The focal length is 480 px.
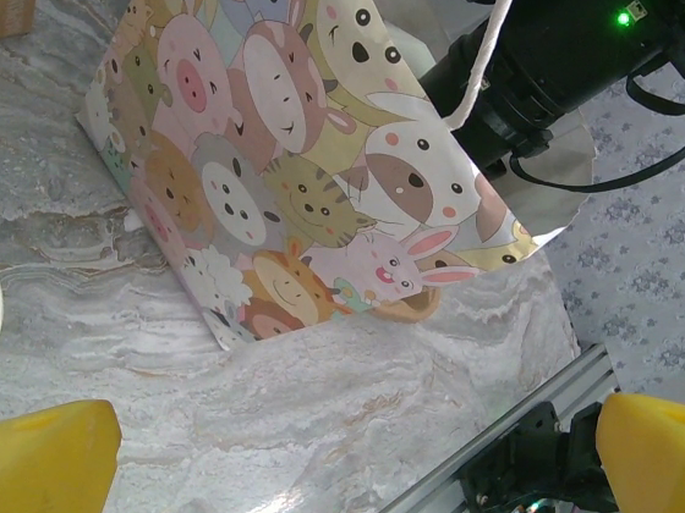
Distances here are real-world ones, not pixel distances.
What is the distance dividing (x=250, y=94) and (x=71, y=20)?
10.53 inches

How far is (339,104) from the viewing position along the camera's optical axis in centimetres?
17.4

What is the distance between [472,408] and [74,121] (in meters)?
0.475

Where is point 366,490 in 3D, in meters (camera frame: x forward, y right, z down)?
(0.424, 0.021, 0.205)

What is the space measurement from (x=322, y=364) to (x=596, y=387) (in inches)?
19.93

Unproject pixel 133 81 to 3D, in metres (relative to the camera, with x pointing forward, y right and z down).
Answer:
(0.265, -0.116, -0.098)

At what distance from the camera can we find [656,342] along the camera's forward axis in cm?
71.3

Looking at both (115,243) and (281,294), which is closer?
(281,294)

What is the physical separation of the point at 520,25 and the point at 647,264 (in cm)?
64.9

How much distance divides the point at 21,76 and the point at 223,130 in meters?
0.215

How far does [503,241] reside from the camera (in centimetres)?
17.4

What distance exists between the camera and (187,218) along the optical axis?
0.296 m

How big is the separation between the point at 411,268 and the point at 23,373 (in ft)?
0.823

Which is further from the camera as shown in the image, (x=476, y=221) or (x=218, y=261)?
(x=218, y=261)

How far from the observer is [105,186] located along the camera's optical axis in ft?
1.163

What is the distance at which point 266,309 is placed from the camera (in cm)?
29.8

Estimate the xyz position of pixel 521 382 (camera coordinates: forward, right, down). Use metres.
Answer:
(0.608, 0.227, 0.160)

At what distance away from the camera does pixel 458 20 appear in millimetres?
265

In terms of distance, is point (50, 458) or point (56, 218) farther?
point (56, 218)

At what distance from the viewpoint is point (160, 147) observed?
0.276 meters

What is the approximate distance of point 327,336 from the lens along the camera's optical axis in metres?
0.442

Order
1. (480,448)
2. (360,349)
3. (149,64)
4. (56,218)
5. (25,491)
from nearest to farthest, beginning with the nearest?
(25,491), (149,64), (56,218), (360,349), (480,448)

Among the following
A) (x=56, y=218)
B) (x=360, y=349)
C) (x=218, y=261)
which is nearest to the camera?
(x=218, y=261)
